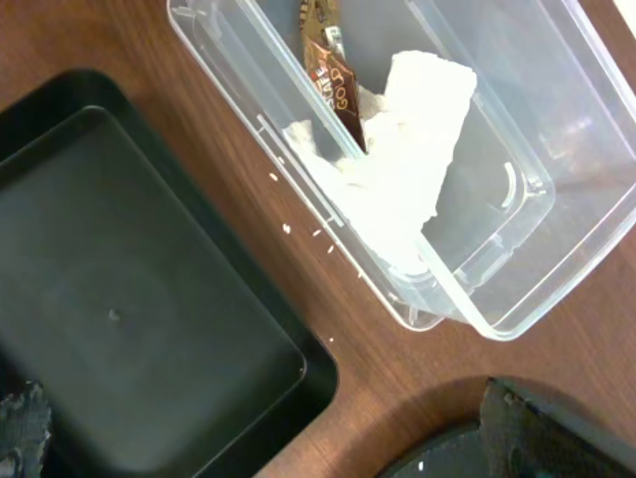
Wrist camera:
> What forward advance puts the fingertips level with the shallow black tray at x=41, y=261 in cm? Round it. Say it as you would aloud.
Nineteen centimetres
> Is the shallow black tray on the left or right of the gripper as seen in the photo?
Left
